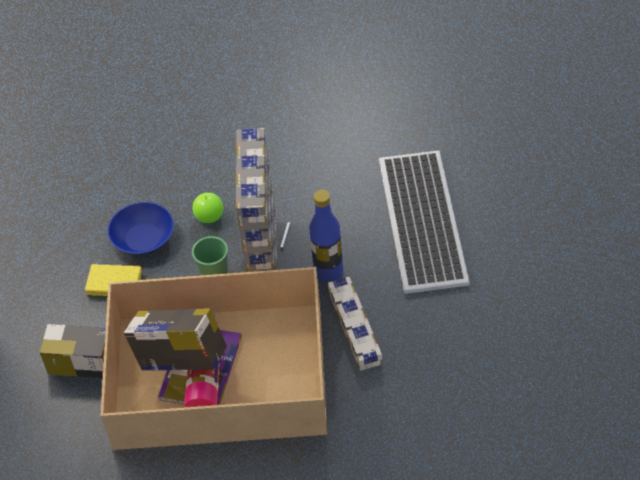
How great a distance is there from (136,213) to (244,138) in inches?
14.61

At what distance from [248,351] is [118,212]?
44.0 centimetres

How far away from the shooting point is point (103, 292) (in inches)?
111.38

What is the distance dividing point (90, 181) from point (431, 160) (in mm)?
734

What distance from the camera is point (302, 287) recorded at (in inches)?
108.27

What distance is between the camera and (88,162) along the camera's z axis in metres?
3.080

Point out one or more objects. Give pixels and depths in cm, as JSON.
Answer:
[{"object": "box", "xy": [175, 339], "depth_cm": 257.6}, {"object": "bottle", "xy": [325, 239], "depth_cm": 273.0}]

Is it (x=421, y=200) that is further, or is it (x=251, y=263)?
(x=421, y=200)

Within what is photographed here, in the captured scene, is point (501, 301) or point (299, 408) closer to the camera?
point (299, 408)

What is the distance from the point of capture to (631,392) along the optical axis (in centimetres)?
263.0

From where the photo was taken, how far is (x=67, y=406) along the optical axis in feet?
8.816

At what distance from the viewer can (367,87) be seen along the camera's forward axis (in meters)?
3.172

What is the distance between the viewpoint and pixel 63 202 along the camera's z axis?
9.882 ft

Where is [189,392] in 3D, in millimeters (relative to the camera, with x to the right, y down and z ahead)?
(-240, 280, 2595)

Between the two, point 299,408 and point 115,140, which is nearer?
point 299,408

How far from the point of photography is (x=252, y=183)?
103.71 inches

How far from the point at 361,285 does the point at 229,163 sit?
1.451ft

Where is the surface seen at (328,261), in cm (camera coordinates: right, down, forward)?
(1.7, 4.2, 278.4)
